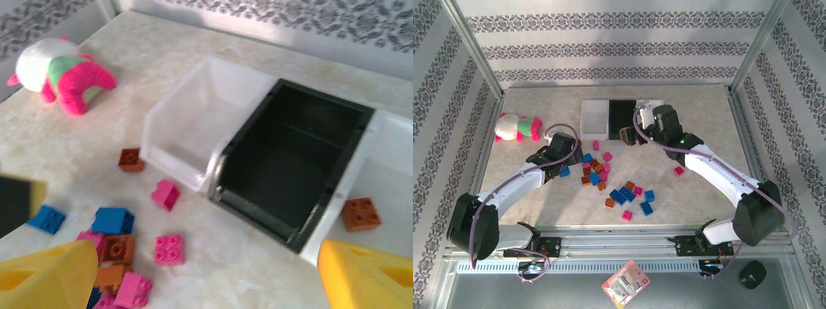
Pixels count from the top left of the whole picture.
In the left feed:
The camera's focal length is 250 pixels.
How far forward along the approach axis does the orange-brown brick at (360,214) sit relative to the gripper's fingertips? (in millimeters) For the fingertips to be even with the orange-brown brick at (360,214), the arm must advance 152 millimeters.
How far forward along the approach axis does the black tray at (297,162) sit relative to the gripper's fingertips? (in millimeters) For the fingertips to be even with the black tray at (297,162), the arm must advance 244 millimeters.
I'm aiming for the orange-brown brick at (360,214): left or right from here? The side of the gripper that the orange-brown brick at (360,214) is on is the right.
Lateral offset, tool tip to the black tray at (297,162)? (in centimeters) To line the gripper up with the black tray at (297,162), it needs to move 12.6 centimeters right.
